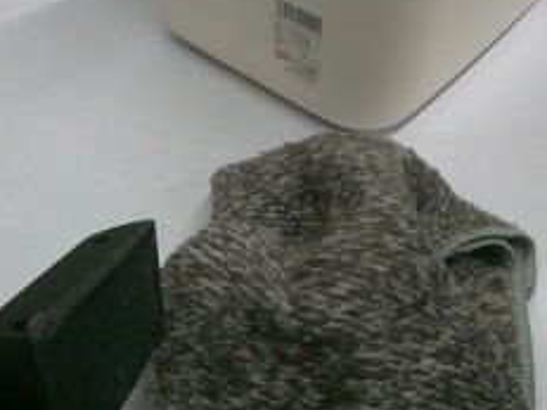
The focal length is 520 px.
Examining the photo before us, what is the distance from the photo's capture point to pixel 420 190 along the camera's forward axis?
19.5cm

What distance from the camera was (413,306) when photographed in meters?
0.13

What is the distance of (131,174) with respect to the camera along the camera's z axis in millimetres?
244

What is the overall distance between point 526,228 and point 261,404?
0.15 meters

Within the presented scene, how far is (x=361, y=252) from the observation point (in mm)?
133

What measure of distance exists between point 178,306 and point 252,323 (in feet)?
0.08

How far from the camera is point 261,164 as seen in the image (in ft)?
0.65

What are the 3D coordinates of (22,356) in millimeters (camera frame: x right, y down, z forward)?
(-30, 18, 64)

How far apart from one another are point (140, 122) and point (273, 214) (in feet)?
0.39

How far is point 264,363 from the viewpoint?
0.434ft

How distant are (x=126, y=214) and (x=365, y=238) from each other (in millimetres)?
128

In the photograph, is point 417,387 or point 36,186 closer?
point 417,387

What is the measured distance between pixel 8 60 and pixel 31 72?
0.062 feet

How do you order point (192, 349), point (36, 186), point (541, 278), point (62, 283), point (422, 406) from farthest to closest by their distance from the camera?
point (36, 186)
point (541, 278)
point (192, 349)
point (422, 406)
point (62, 283)

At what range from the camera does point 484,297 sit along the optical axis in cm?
17.7

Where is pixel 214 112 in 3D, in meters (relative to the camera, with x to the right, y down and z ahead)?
(-0.030, -0.048, 0.271)

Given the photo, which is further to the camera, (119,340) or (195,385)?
(195,385)

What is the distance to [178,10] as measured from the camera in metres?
0.27

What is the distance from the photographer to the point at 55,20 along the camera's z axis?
326 millimetres

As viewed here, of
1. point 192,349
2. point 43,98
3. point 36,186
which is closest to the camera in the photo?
point 192,349

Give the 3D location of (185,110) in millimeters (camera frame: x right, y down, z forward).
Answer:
(-44, -49, 273)

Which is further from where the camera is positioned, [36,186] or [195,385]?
[36,186]
